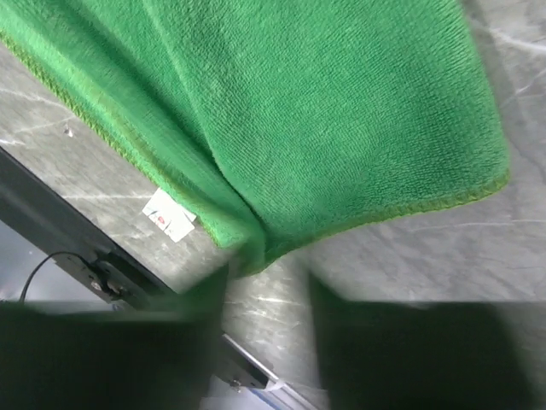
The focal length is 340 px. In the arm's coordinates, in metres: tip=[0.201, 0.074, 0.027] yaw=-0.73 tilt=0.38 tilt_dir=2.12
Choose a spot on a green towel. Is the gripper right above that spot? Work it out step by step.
Green towel: at (299, 121)
Where the gripper would land: (269, 240)
Gap right in the image ≈ 0.011 m
Gap up in the image ≈ 0.061 m
Image right, in the arm's axes = (cos(yaw), sin(yaw)) = (cos(-0.73), sin(-0.73)) = (0.745, -0.667)
Image up, in the arm's axes = (-sin(yaw), cos(yaw)) = (0.667, 0.745)
Move = gap right · image right + gap up · image up = 0.011 · (0.745, -0.667) + 0.061 · (0.667, 0.745) = (0.049, 0.038) m
Target = tip + move = (0.201, 0.074) + (0.049, 0.038) = (0.250, 0.112) m
Distance to move = √(0.049² + 0.038²) = 0.062 m
Lined up (within 0.02 m)? 0.062 ≥ 0.02, so no
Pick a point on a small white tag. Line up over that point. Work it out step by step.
Small white tag: at (167, 213)
Where the gripper would land: (269, 240)
Gap right in the image ≈ -0.072 m
Gap up in the image ≈ -0.023 m (measured in the arm's xy plane; from this camera angle, the point appears above the landing spot)
Image right, in the arm's axes = (cos(yaw), sin(yaw)) = (cos(-0.73), sin(-0.73)) = (0.745, -0.667)
Image up, in the arm's axes = (-sin(yaw), cos(yaw)) = (0.667, 0.745)
Move = gap right · image right + gap up · image up = -0.072 · (0.745, -0.667) + (-0.023) · (0.667, 0.745) = (-0.069, 0.031) m
Target = tip + move = (0.201, 0.074) + (-0.069, 0.031) = (0.132, 0.105) m
Distance to move = √((-0.069)² + 0.031²) = 0.076 m
Already lined up (within 0.02 m)? 0.076 ≥ 0.02, so no
